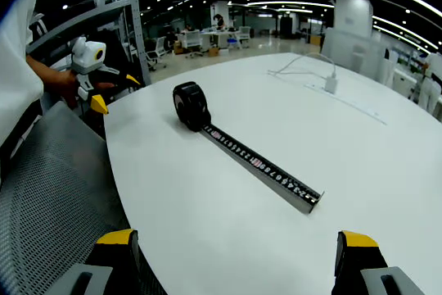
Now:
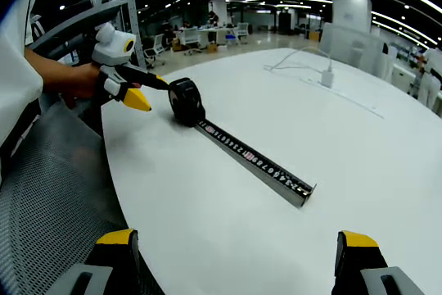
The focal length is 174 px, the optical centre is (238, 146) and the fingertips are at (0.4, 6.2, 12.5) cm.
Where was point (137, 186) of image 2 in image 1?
[139, 187]
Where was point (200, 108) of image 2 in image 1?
[205, 113]
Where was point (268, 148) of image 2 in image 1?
[276, 156]
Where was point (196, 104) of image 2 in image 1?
[202, 109]
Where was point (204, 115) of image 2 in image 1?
[209, 120]
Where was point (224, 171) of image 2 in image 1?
[229, 176]
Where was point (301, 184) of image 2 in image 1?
[309, 192]
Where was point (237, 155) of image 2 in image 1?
[245, 161]
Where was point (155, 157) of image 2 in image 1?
[158, 160]
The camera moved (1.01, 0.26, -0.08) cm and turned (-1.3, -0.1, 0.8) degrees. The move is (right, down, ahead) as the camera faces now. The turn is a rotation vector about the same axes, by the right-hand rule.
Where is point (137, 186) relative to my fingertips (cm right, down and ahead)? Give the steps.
Match in image 1: (139, 187)
Lens distortion: too large to triangulate
Estimated depth ~ 21.5 cm
Right of the camera ~ -14.3 cm
Down from the camera ~ 5.7 cm
From the fingertips = (right, down, depth) - fingertips = (-14.3, 5.7, 21.5) - (0.4, 6.2, 12.5) = (-14.7, -0.5, 9.0) cm
Between the fingers? no
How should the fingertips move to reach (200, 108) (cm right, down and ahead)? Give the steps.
Match in image 1: (205, 113)
Lens distortion: small
With the camera's turn undone = (205, 113) rotated by (1.3, 0.1, -0.8) degrees = (205, 109)
Disparity in x = 205 - 200 = 5 px, too small to triangulate
Estimated depth ~ 31.5 cm
Right of the camera ~ -7.1 cm
Down from the camera ~ -7.1 cm
From the fingertips = (right, down, depth) - fingertips = (-7.1, -7.1, 31.5) - (0.4, 6.2, 12.5) = (-7.5, -13.3, 19.0) cm
Between the fingers? no
